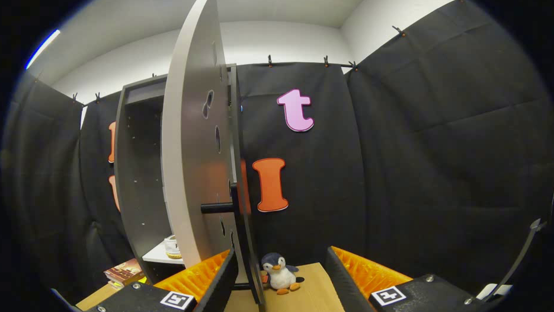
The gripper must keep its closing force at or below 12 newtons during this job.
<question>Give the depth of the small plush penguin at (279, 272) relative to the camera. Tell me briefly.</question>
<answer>About 66.3 cm.</answer>
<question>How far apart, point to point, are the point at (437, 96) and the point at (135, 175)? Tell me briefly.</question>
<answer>Roughly 117.4 cm.</answer>
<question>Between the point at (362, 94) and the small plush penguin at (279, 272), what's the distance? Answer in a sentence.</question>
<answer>My estimate is 112.1 cm.</answer>
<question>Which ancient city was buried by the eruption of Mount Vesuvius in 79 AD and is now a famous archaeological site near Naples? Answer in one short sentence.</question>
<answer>The city was Pompeii.</answer>
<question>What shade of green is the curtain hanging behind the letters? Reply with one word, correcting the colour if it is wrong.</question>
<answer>Black</answer>
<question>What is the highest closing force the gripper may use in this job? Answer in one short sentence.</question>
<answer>The gripper may use at most 12 newtons of closing force.</answer>
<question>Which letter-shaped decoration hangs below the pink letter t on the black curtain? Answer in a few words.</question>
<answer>An orange letter I</answer>
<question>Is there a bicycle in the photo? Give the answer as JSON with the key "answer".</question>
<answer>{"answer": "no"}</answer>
